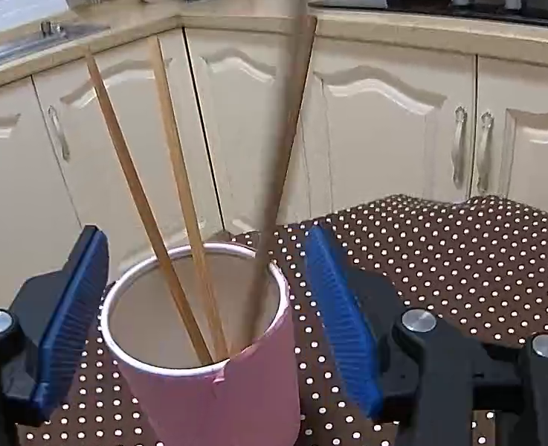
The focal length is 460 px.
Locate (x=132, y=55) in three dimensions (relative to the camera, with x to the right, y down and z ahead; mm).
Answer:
(-357, -419, 1067)

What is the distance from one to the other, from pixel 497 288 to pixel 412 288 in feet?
0.21

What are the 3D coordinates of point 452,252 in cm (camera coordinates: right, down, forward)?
(14.4, 2.9, 35.4)

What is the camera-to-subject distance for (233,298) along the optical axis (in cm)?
22.4

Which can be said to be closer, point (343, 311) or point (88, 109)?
point (343, 311)

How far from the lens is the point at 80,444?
242 mm

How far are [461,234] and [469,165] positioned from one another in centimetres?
39.1

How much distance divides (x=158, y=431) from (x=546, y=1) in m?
0.86

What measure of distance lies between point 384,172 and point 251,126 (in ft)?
1.30

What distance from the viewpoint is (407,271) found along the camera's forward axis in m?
0.34

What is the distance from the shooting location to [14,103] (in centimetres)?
90.1

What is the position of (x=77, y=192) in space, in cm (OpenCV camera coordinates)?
(-50.0, -6.5, 110.2)

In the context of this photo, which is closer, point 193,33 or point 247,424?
point 247,424

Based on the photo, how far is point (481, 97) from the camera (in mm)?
632

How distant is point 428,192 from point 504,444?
772 millimetres

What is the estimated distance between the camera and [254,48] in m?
0.96

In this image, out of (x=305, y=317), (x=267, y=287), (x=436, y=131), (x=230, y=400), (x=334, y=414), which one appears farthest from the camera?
(x=436, y=131)

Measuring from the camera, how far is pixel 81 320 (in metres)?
0.09

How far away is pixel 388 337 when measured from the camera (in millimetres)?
87

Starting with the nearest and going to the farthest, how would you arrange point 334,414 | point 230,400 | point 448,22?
point 230,400, point 334,414, point 448,22

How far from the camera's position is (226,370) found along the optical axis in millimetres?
162

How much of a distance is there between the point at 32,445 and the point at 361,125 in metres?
0.76

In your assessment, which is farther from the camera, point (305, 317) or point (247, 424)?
point (305, 317)
